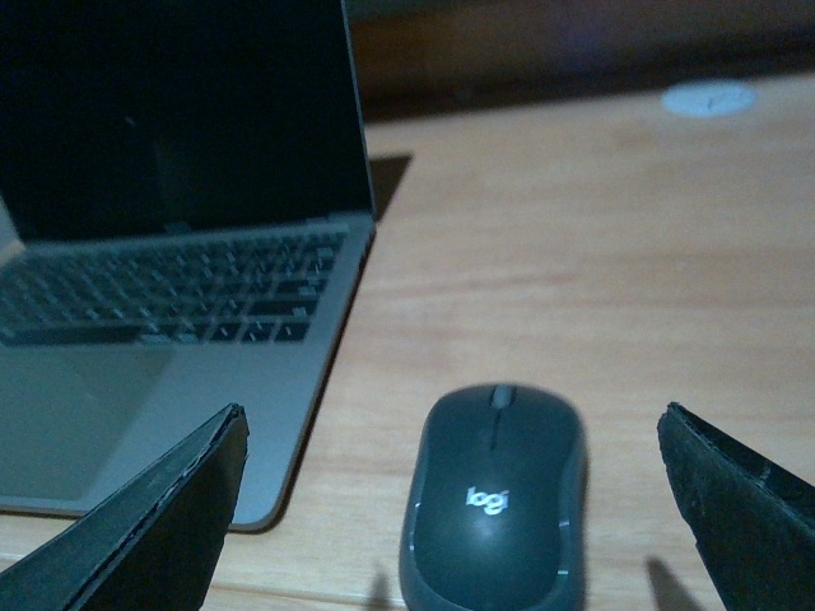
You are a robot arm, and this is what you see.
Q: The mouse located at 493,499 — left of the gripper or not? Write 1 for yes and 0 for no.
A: 0
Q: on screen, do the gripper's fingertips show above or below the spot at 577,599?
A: Above.
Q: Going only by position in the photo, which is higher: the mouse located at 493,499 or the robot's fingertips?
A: The robot's fingertips.
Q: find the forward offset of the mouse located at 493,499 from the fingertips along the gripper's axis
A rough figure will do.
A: ~0.03 m.
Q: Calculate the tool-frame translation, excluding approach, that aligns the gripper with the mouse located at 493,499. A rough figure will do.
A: Right: 0.02 m, down: 0.06 m.
